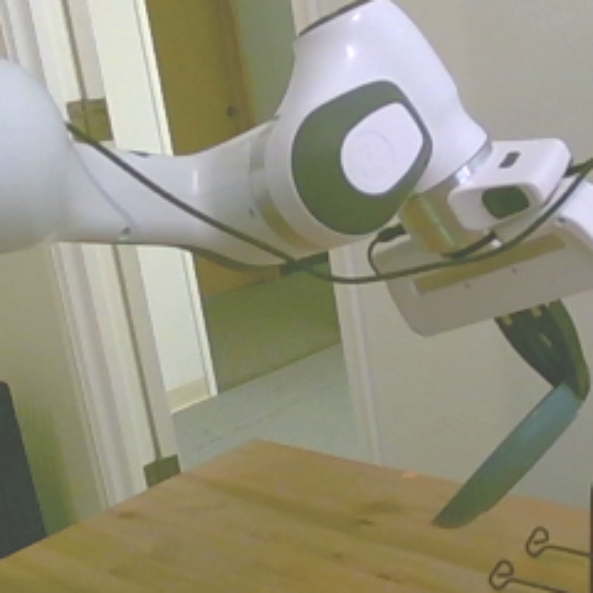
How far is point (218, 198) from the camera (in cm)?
66.2
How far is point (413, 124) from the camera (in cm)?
62.8
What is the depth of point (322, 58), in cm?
62.9
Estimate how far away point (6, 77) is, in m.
0.474
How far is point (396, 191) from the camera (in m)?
0.613
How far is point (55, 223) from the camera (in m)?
0.514
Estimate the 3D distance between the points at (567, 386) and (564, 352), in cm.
3.6
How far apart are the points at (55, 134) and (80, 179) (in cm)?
9.8
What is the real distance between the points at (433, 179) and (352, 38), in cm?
10.8
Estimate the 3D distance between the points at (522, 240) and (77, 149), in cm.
30.8
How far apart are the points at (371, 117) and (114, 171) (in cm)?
16.9
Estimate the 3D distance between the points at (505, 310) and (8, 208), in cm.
39.3
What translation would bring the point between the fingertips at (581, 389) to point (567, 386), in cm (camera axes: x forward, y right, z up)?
-1.0, -1.4, 0.3
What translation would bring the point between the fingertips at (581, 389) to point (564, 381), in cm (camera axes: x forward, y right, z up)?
-1.2, -1.6, 0.7
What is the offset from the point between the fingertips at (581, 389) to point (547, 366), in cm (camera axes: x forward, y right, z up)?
-1.4, -3.0, 1.9
